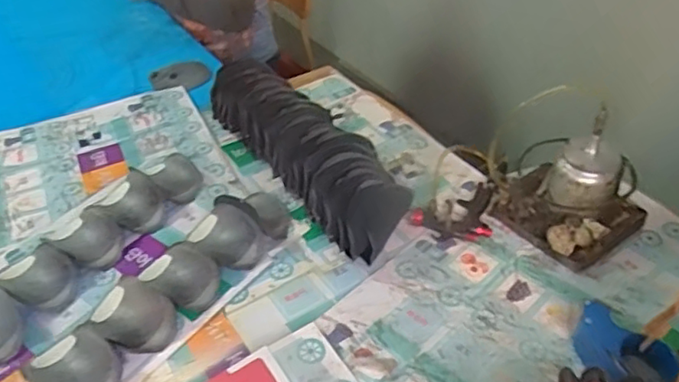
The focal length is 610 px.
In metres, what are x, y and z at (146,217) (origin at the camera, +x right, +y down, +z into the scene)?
(-0.352, 0.048, 1.123)

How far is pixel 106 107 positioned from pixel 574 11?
1485mm

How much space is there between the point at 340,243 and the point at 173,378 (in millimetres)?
324

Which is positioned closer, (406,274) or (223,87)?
(406,274)

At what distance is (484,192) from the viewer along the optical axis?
1.165 meters

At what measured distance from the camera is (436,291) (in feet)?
3.230

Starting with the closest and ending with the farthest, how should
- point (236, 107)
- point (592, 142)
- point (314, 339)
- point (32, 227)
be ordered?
point (314, 339) → point (592, 142) → point (32, 227) → point (236, 107)

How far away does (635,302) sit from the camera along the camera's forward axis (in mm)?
955

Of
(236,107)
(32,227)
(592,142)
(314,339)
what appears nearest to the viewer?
(314,339)

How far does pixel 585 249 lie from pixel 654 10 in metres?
1.240

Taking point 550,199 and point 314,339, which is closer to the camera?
point 314,339

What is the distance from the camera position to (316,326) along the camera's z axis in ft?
3.014

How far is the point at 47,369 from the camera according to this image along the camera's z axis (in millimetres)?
891

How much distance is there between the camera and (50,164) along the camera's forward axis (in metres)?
1.297

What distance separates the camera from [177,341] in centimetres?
92.8

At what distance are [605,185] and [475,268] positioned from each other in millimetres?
252

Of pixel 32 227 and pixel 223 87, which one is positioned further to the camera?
pixel 223 87

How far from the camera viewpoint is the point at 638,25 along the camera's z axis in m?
1.927

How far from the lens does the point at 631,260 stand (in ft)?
3.402

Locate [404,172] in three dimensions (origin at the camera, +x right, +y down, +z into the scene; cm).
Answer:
(13.4, -3.8, 125.1)

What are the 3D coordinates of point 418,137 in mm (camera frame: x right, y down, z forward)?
(175, -119, 1344)

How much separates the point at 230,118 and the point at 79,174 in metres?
0.327

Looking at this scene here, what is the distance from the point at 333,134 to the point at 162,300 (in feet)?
1.428
